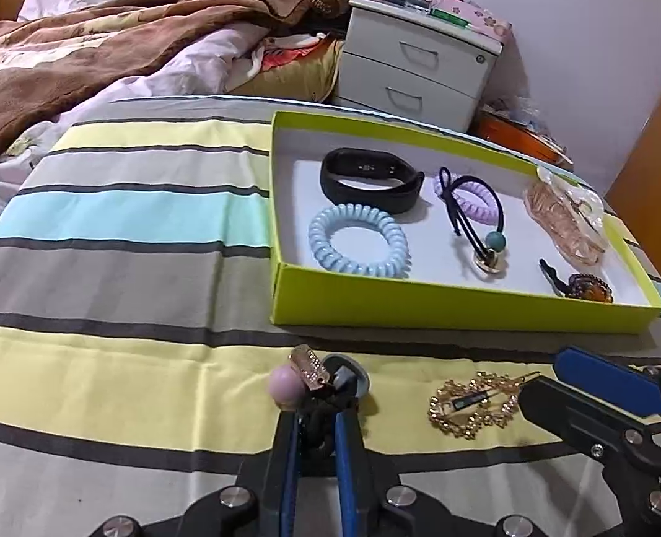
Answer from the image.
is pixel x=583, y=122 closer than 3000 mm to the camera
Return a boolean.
True

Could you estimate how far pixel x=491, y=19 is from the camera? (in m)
Estimated at 0.931 m.

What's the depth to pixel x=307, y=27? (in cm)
Somewhere near 93.8 cm.

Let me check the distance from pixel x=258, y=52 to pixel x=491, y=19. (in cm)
Estimated: 74.1 cm.

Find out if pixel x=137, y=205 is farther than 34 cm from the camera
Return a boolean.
False

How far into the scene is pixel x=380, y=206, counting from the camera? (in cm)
It's about 21.3 cm away.

